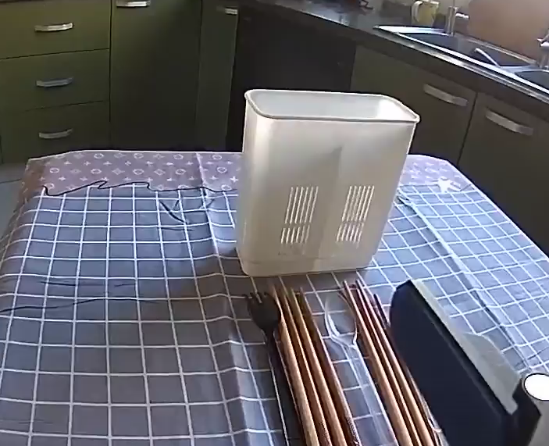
Question: What distance is there between the white holder at (322, 179) and pixel (373, 76)? Reply in plain English.
Answer: Approximately 949 mm.

Question: Can you estimate how far pixel (341, 114) is from pixel (97, 362)? Reply in plain English.
Answer: Just about 295 mm.

Question: How far does the camera sit from the worktop at (115, 421)? Reply in plain English.
Answer: Somewhere near 289 mm.

Question: How far into the scene is the white holder at (322, 179), counting from the camera? Reply in plain English.
Answer: Close to 396 mm.

Question: What distance is there between pixel (272, 35) and the worktop at (115, 421)? Reply in plain English.
Answer: Close to 1479 mm.

Question: More than 1000 mm between the camera and pixel (398, 5)? True or false?
Answer: true

Question: Find the distance between pixel (373, 76) and the camera. Reply in plain English.
Answer: Estimated at 1246 mm.

Question: Of pixel (524, 20) and pixel (97, 362), which is a longer way from the camera? Reply in plain English.
Answer: That would be pixel (524, 20).

